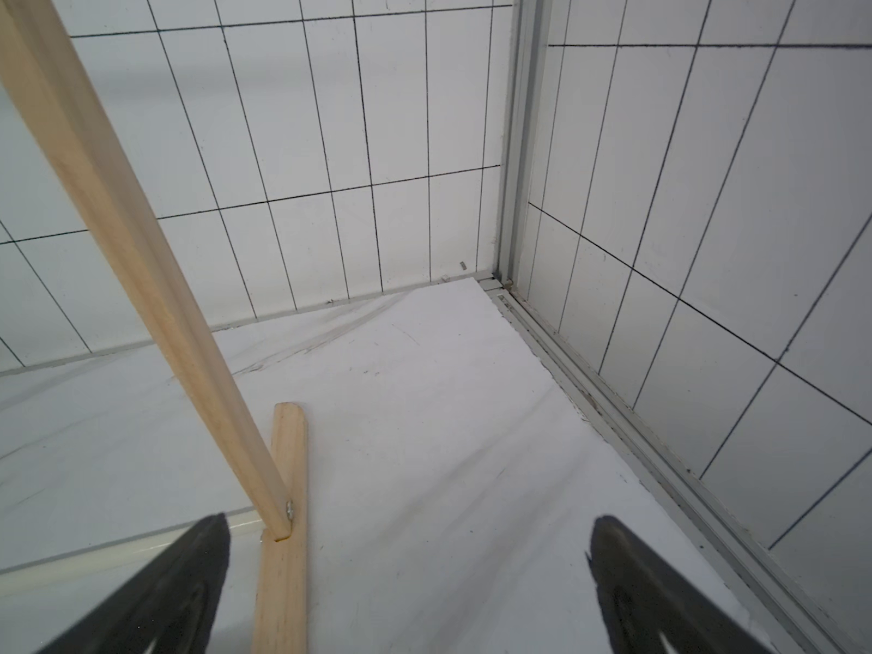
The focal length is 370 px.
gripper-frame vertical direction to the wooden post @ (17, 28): Up.
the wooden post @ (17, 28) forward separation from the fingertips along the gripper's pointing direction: 6 cm.
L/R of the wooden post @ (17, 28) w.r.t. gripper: Left.
